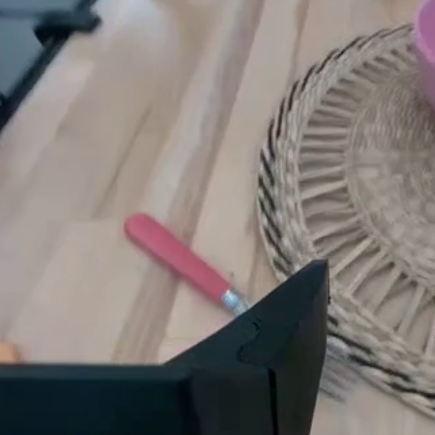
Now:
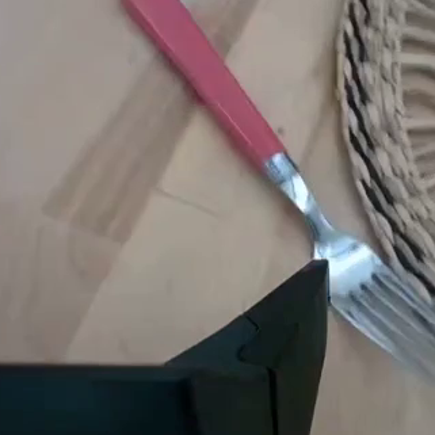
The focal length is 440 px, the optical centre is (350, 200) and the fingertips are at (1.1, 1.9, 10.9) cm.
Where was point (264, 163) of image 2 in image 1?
[221, 299]
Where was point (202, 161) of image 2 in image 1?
[189, 312]
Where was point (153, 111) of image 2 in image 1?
[156, 291]
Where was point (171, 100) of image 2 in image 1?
[164, 282]
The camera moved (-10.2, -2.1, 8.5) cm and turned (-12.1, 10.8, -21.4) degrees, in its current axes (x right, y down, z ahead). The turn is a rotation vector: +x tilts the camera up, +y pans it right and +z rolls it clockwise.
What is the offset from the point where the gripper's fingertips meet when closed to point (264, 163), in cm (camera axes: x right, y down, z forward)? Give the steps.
In image 1: (221, 299)
Lens distortion: small
With the camera's turn undone = (221, 299) rotated by (12.1, -10.8, 21.4) degrees = (116, 137)
Parallax in x = 116 - 264 = -148 px
Pixels from centre = 116 - 350 = -234 px
Depth = (focal length · move right - pixels from centre · move ahead) / parallax = (440 · (-10.2) - (-234) · 8.5) / (-148) = (-4488 - (-1989)) / (-148) = -2499 / (-148) = 16.9 cm
Right of the camera = (x - centre x) · depth / focal length = (264 - 350) · 16.9 / 440 = -3.3 cm
Down from the camera = (y - centre y) · depth / focal length = (163 - 200) · 16.9 / 440 = -1.4 cm
Offset = (right, down, depth) - fingertips = (-3.3, -1.4, 16.9) - (1.1, 1.9, 10.9) = (-4.4, -3.3, 6.0) cm
Between the fingers? no
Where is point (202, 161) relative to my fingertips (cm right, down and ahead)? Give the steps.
In image 1: (189, 312)
Lens distortion: small
With the camera's turn undone = (189, 312) rotated by (12.1, -10.8, 21.4) degrees = (76, 137)
Parallax in x = 76 - 202 = -126 px
Pixels from centre = 76 - 350 = -274 px
Depth = (focal length · move right - pixels from centre · move ahead) / parallax = (440 · (-10.2) - (-274) · 8.5) / (-126) = (-4488 - (-2329)) / (-126) = -2159 / (-126) = 17.1 cm
Right of the camera = (x - centre x) · depth / focal length = (202 - 350) · 17.1 / 440 = -5.8 cm
Down from the camera = (y - centre y) · depth / focal length = (161 - 200) · 17.1 / 440 = -1.5 cm
Offset = (right, down, depth) - fingertips = (-5.8, -1.5, 17.1) - (1.1, 1.9, 10.9) = (-6.9, -3.4, 6.2) cm
Between the fingers? no
